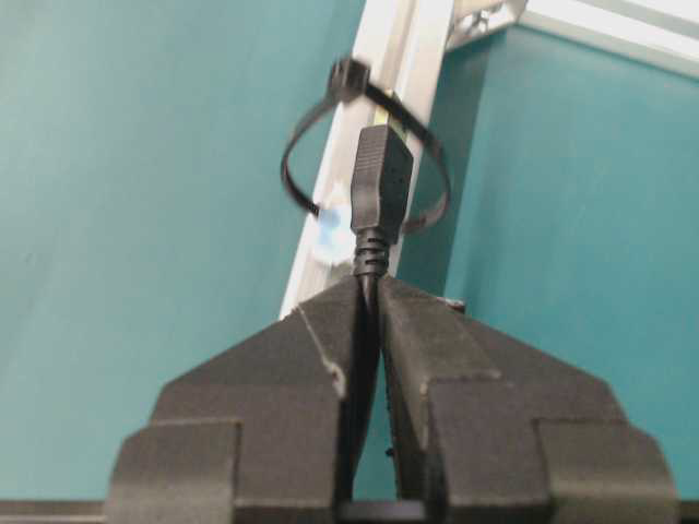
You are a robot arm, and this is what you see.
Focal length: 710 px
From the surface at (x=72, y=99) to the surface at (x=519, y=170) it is 6.2 in.
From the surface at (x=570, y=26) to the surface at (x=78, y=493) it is 9.4 in.
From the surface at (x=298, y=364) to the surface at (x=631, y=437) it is 1.6 in.
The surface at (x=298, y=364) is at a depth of 3.5 in.
